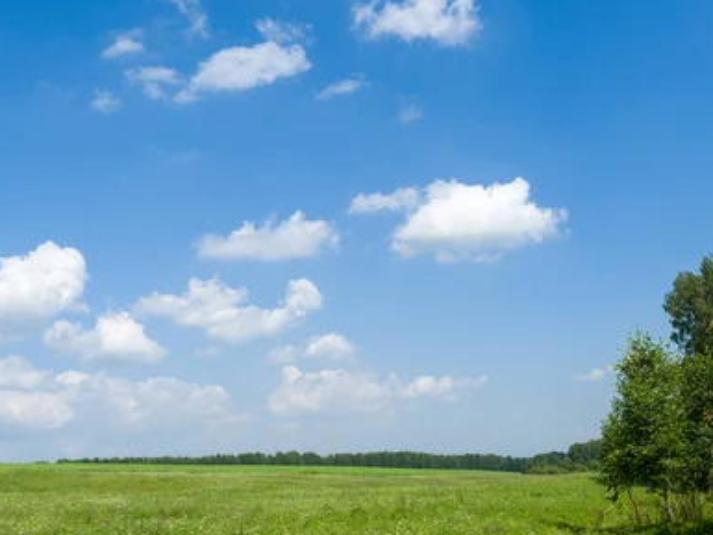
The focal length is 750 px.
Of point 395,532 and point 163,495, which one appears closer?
point 395,532

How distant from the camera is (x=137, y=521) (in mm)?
38719

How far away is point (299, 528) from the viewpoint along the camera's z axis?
3696 centimetres

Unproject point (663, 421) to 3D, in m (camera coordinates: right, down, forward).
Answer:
(15.71, 7.85, 37.14)

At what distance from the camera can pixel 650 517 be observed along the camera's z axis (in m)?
41.8

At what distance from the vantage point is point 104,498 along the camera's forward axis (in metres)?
57.8

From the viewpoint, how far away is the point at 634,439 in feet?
124

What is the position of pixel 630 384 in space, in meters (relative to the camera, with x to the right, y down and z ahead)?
(14.69, 6.25, 39.12)

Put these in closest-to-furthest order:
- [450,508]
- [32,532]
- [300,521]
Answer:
[32,532]
[300,521]
[450,508]

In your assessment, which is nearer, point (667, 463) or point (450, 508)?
point (667, 463)

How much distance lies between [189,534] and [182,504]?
18.7 metres

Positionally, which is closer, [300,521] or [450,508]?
[300,521]

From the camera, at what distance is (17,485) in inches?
3057

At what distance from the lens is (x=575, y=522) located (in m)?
42.0

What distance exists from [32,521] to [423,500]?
26275 millimetres

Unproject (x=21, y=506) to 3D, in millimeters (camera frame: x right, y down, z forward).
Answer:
(-20563, 14746, 46971)

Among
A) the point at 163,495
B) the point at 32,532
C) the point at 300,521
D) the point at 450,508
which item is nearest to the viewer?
the point at 32,532

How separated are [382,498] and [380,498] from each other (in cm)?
16

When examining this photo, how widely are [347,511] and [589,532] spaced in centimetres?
1486

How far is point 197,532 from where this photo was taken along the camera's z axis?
33908 mm

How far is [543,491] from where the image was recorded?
65735 millimetres

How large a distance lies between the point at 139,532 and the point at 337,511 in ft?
47.0

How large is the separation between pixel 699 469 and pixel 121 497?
44912 mm
